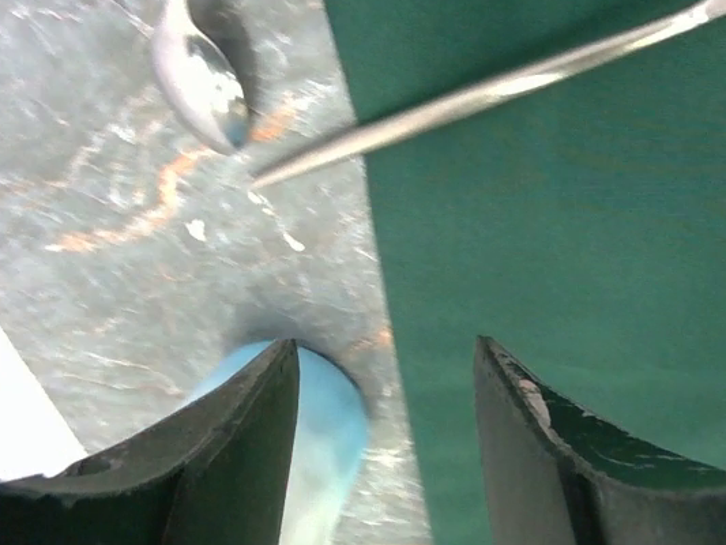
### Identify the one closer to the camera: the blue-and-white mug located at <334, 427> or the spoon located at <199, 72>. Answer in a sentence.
Between the blue-and-white mug located at <334, 427> and the spoon located at <199, 72>, the one closer to the camera is the spoon.

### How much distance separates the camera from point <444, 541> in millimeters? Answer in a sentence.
The distance from the camera to point <444, 541> is 306 mm.

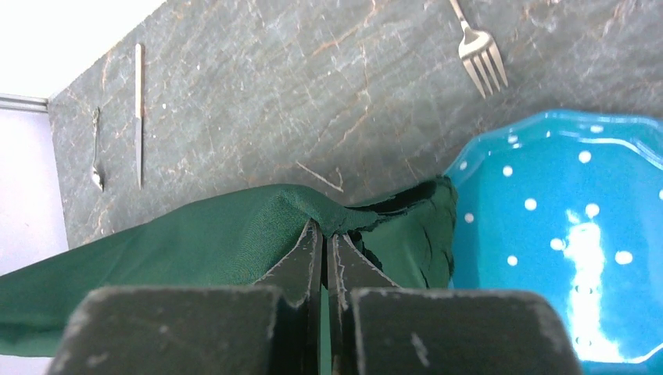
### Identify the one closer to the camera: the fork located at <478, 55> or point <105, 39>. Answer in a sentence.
Between the fork located at <478, 55> and point <105, 39>, the one closer to the camera is the fork located at <478, 55>.

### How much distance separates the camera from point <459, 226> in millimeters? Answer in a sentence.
The distance from the camera to point <459, 226> is 280 mm.

